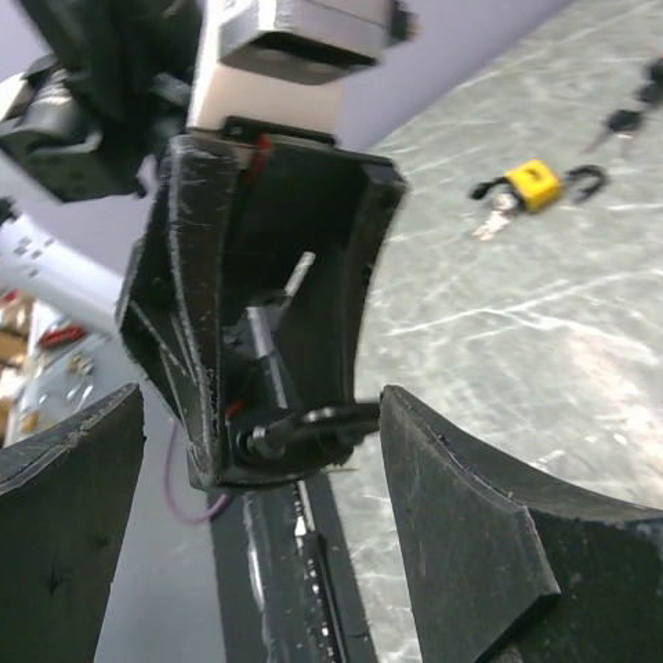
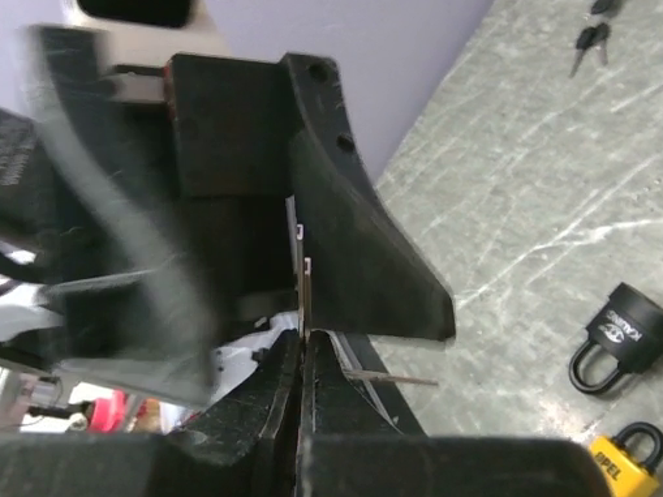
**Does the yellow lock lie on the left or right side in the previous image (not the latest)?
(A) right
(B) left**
(A) right

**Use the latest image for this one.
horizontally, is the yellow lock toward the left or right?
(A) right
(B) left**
(A) right

